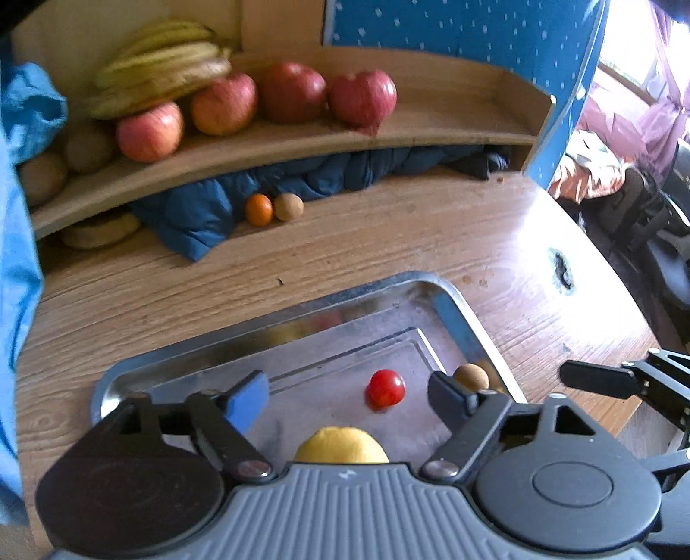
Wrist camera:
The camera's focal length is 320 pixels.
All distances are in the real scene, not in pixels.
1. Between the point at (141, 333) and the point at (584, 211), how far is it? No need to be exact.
223 centimetres
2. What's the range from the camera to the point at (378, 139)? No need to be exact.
28 centimetres
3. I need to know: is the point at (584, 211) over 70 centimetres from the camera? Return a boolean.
true
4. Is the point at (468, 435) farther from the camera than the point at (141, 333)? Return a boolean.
false
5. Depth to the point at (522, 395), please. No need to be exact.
22 centimetres
